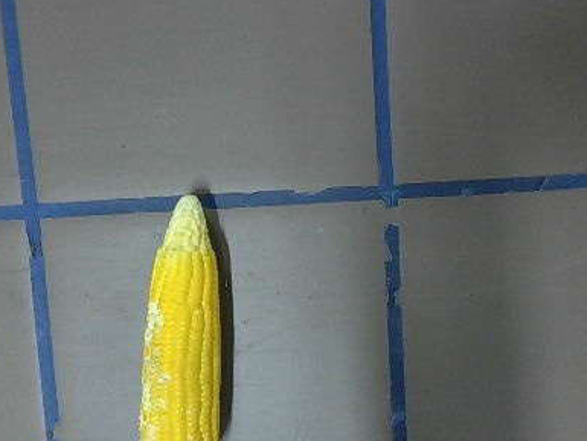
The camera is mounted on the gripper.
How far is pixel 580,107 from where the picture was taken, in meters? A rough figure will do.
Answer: 0.46 m
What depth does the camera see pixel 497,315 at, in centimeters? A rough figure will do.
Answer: 47 cm
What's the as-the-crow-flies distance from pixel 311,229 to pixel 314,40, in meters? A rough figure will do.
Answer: 0.12 m
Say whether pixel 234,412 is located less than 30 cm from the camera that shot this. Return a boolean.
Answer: False
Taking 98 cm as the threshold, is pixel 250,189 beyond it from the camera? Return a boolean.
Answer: False
